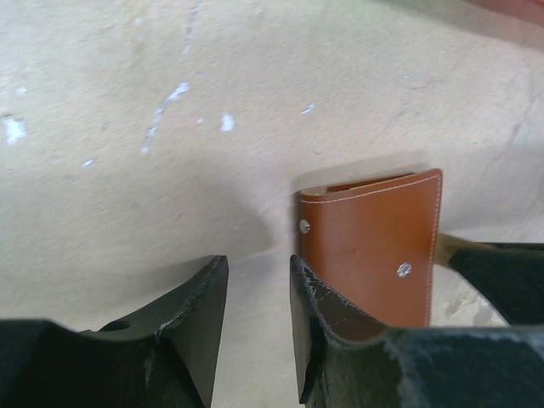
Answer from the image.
Q: Would you say the spot at (75, 132) lies more than 10 inches from where the camera is? (yes/no)
A: no
Q: depth of the spot at (178, 345)
In inches, please. Round it. Spell it out.
A: three inches
Q: From the spot at (348, 22), how far is the spot at (121, 229) in inches? Round it. Spell it out.
A: five inches
Q: how far between the spot at (178, 345) and the spot at (75, 132)
In inches, please. Round it. Spell it out.
A: three inches
Q: is the camera less than 2 inches away from the spot at (203, 124)
(yes/no)
A: no
